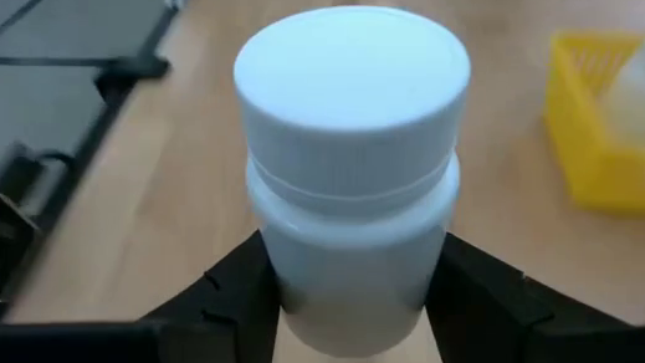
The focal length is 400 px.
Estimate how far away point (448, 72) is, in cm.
5.9
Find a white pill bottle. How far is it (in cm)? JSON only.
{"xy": [352, 72], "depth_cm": 6.0}
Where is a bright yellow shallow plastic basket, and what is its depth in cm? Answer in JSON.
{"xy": [625, 178], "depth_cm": 20.2}
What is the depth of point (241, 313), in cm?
6.6
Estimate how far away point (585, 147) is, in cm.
21.2
